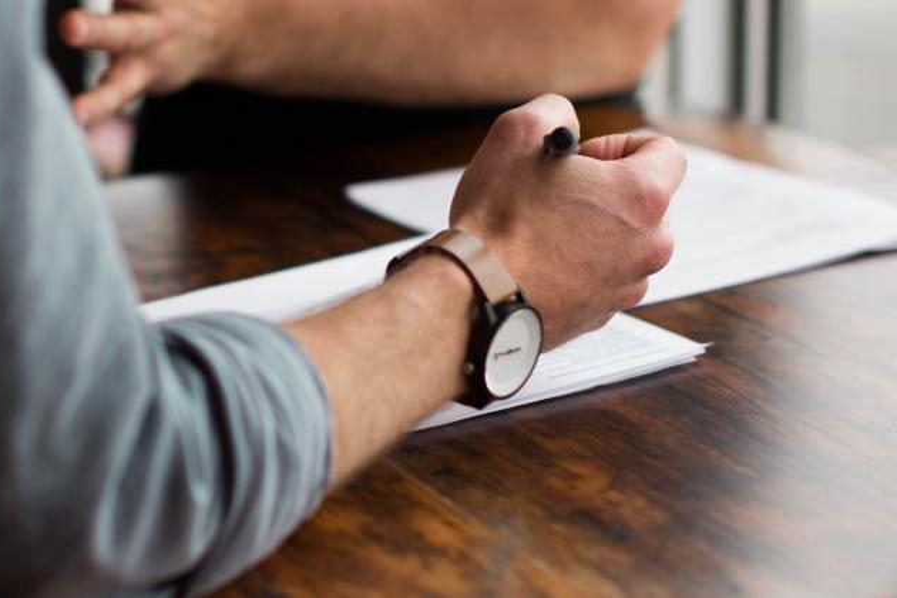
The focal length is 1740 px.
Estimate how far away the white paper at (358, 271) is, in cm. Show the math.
Edge pixels: (144, 306), (706, 345)
True span ≈ 35.0 cm
Span in pixels = √((706 - 144)² + (345 - 306)²) = 563 px
Depth = focal length · true span / span in pixels = 1740 · 35.0 / 563 = 108.2 cm
